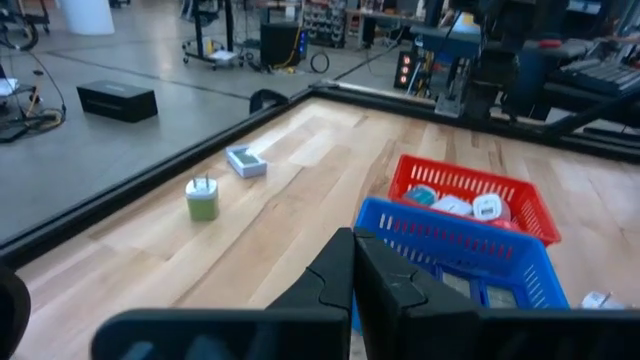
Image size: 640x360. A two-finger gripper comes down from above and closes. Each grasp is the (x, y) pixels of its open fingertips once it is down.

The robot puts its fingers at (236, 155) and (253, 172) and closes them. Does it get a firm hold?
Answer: No

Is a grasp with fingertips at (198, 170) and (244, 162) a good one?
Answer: No

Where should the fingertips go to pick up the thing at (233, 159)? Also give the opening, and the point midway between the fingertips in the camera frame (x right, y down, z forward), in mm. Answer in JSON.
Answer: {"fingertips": [[221, 176], [273, 162]], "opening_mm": 78, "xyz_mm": [-100, -19, 436]}

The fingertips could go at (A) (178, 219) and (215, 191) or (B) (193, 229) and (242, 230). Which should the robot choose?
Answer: A

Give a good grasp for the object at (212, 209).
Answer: [[178, 209], [228, 203]]

